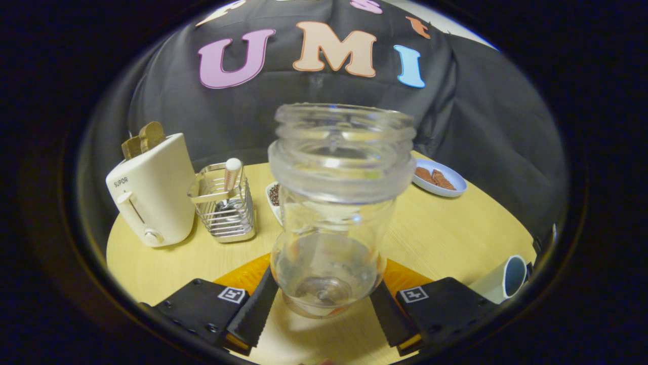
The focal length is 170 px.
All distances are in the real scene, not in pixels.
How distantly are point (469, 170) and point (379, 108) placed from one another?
2.315ft

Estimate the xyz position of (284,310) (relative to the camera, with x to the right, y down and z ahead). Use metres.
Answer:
(-0.049, 0.154, 0.130)

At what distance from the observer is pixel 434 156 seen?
817 millimetres

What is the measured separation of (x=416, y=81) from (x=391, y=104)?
254 millimetres

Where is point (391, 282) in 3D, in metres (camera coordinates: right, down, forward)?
(0.043, 0.072, 0.090)

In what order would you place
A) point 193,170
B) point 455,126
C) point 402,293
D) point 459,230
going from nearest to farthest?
point 402,293
point 459,230
point 193,170
point 455,126

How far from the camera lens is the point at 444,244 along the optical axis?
0.711ft

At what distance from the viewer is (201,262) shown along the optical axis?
15.9 cm

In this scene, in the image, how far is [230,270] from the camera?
6.48 inches

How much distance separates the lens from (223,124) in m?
0.441

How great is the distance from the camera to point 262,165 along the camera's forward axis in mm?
461

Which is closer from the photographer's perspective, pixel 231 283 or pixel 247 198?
pixel 231 283

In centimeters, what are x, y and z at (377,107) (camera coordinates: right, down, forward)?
(20.5, -38.5, 58.7)

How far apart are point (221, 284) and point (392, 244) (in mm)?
232

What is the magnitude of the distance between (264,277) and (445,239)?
0.286 meters

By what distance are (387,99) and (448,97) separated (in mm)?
521

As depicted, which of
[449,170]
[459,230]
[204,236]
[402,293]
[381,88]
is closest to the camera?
[402,293]

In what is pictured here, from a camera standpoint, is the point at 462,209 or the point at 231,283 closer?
the point at 231,283

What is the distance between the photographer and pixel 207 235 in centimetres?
20.7

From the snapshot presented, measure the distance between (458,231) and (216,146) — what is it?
736 mm

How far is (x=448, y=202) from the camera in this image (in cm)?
32.1

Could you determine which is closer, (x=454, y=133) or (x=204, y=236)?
(x=204, y=236)

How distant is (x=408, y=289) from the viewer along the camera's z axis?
0.069m
